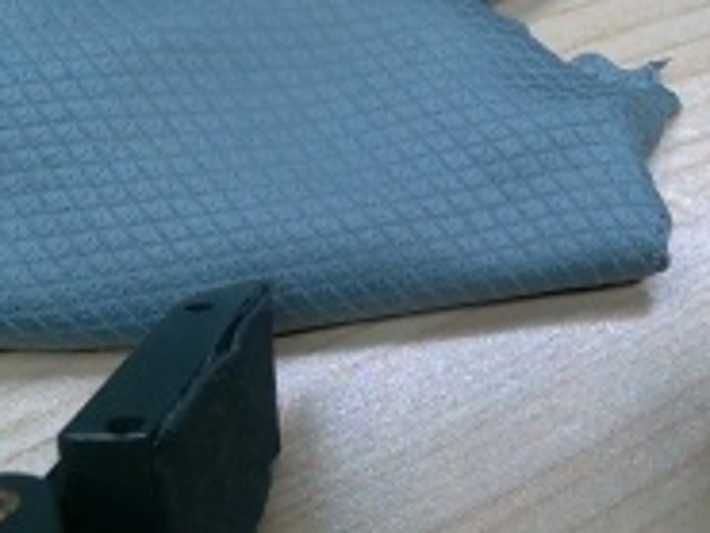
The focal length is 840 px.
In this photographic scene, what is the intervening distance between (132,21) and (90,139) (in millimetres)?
20

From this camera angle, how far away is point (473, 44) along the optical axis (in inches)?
4.76

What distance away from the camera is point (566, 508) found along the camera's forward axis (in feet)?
0.326

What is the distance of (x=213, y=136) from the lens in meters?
0.116

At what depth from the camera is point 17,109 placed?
0.116 m

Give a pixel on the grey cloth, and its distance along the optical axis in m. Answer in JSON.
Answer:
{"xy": [105, 105], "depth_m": 0.117}

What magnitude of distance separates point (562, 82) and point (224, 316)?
6.4 cm

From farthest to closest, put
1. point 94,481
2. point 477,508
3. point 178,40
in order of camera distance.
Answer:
point 178,40 > point 477,508 > point 94,481

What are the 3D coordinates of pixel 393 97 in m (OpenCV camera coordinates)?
(0.006, -0.023, 0.117)

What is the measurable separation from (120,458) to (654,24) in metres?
0.119

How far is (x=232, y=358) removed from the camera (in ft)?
0.261

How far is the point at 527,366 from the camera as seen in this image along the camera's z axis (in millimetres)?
110

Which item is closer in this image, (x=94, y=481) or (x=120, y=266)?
(x=94, y=481)

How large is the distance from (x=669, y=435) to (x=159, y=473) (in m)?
0.067

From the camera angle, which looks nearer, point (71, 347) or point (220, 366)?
point (220, 366)

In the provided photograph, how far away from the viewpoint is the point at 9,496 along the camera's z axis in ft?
0.221

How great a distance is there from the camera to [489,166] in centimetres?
11.2

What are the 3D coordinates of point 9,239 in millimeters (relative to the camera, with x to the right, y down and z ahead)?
(-44, -3, 112)
